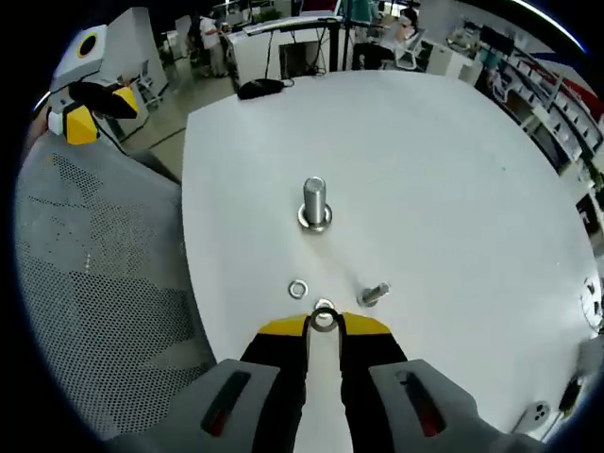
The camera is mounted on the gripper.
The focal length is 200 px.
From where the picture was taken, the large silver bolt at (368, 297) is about 0.165 metres away.
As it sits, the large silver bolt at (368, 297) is 0.058 metres tall.
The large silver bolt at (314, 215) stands 0.068 metres high.
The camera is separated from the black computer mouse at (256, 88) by 0.367 metres.
